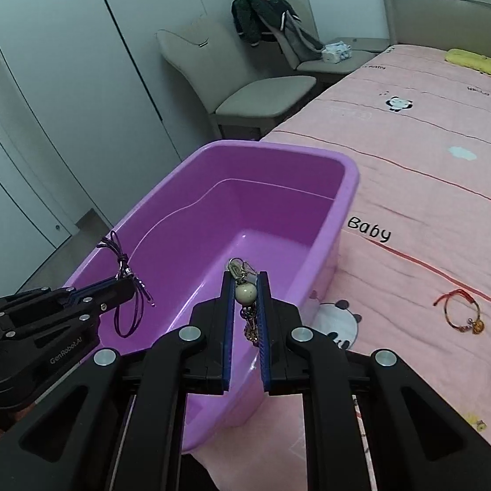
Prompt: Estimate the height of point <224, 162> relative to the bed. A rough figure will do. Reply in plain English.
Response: Point <224, 162> is 148mm above the bed.

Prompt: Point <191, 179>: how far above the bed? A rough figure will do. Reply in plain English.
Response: Measured up from the bed, point <191, 179> is at 154mm.

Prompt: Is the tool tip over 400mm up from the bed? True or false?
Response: False

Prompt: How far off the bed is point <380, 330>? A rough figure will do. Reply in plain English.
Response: Measured up from the bed, point <380, 330> is at 0mm.

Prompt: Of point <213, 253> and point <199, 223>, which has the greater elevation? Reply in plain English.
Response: The one that's higher is point <199, 223>.

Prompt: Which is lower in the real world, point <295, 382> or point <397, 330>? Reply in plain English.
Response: The one that's lower is point <397, 330>.

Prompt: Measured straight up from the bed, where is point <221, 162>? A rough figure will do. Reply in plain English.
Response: Relative to the bed, the height of point <221, 162> is 149mm.

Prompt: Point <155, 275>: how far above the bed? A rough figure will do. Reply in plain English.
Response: Relative to the bed, the height of point <155, 275> is 85mm.

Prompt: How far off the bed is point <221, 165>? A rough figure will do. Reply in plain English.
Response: Measured up from the bed, point <221, 165> is at 145mm.

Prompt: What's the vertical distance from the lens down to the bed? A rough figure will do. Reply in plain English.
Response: The lens's height over the bed is 371mm.

